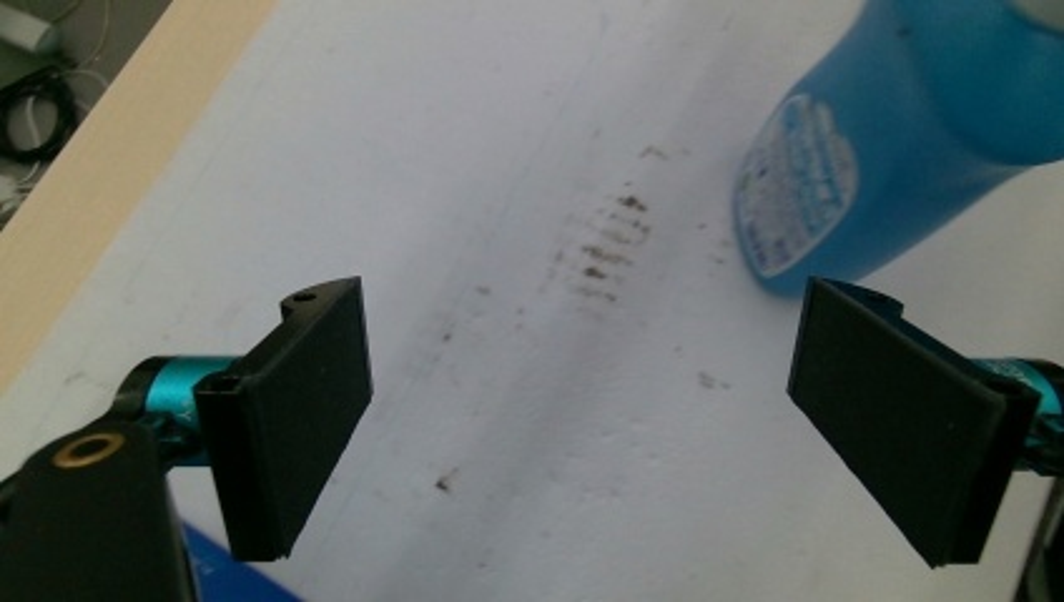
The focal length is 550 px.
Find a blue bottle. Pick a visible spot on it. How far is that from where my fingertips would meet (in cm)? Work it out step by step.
Where the fingertips would meet: at (578, 337), depth ≈ 11.4 cm
Blue bottle: at (922, 116), depth ≈ 14.8 cm
Forward = object depth - fingertip depth = 14.8 - 11.4 = 3.4 cm
Right of the fingertips ≈ 9.7 cm
Down from the fingertips ≈ -5.8 cm
Straight-line distance = √(forward² + right² + down²) = √(3.4² + 9.7² + (-5.8)²) = 11.8 cm
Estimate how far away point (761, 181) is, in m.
0.25
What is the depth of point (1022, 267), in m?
0.28
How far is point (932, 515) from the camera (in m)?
0.07
